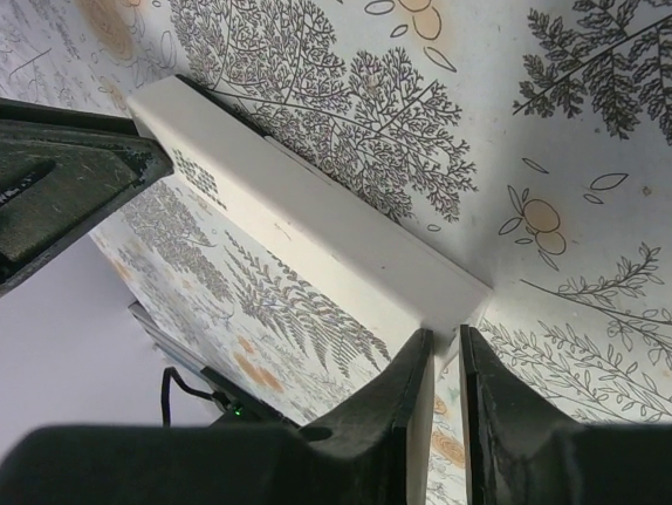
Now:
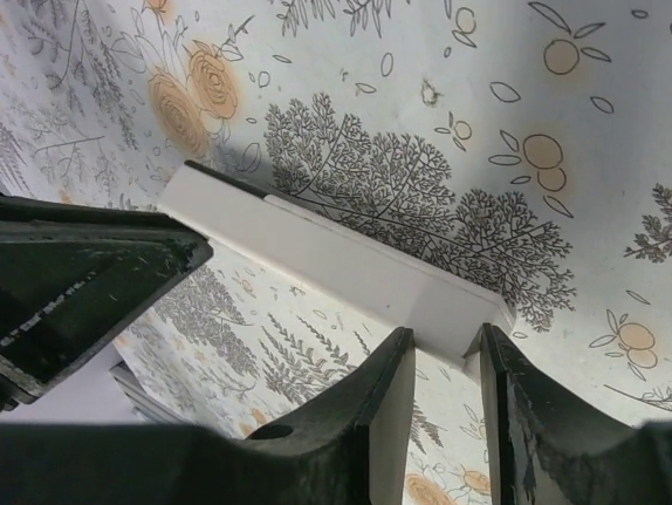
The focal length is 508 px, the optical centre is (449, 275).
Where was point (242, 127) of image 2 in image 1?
[151, 13]
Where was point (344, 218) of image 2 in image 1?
[259, 110]
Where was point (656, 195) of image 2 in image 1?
[532, 25]
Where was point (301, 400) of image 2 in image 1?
[274, 325]
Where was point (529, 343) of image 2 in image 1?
[444, 237]
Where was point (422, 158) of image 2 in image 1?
[306, 21]
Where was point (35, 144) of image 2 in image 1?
[6, 68]
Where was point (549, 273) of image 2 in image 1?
[446, 147]
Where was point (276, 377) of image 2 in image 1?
[248, 301]
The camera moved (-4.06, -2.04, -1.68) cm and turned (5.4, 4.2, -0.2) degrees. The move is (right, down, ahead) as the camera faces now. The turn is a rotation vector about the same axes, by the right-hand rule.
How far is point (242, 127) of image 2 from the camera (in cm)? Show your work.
Same point in image 1: (151, 13)
Lens distortion: small
Without the rotation = (151, 13) rotated by (-5.4, -4.2, 0.2) degrees = (114, 60)
Shift in x = 114 - 242 = -128 px
Pixels from centre = 114 - 449 = -335 px
Depth = (focal length * move right - pixels from centre * move ahead) / shift = (508 * (-4.06) - (-335) * (-1.68)) / (-128) = (-2062.48 - 562.8) / (-128) = -2625.28 / (-128) = 20.5 cm
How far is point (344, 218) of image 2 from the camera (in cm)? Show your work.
Same point in image 1: (259, 110)
Lens distortion: small
Without the rotation = (259, 110) rotated by (-5.4, -4.2, 0.2) degrees = (221, 157)
Shift in x = 221 - 344 = -123 px
Pixels from centre = 221 - 449 = -228 px
Depth = (focal length * move right - pixels from centre * move ahead) / shift = (508 * (-4.06) - (-228) * (-1.68)) / (-123) = (-2062.48 - 383.04) / (-123) = -2445.52 / (-123) = 19.9 cm
